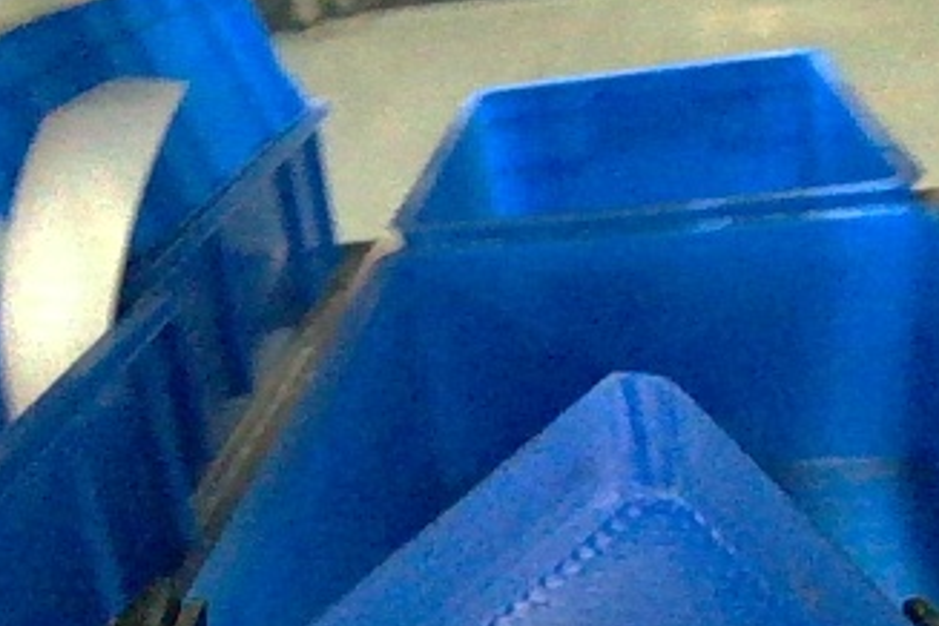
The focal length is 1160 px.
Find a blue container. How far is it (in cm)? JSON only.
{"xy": [762, 104], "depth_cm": 101.6}
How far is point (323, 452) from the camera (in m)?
0.508
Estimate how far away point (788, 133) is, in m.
1.026
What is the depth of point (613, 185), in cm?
106.0
